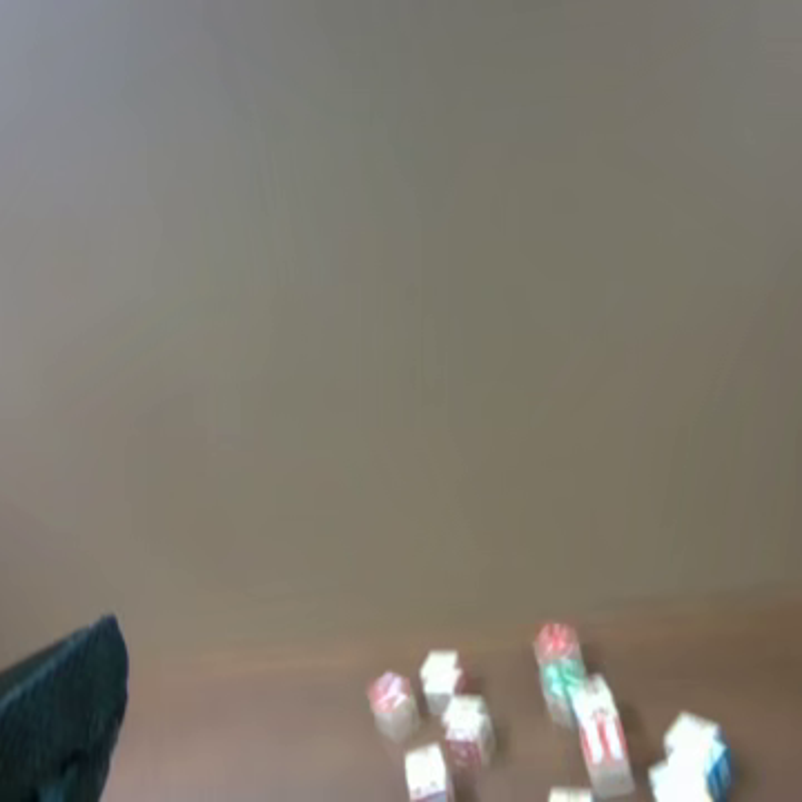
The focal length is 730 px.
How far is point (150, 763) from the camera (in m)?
0.699
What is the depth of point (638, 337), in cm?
61.9
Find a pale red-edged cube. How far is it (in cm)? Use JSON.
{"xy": [388, 691], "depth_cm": 65.6}
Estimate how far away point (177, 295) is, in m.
0.682
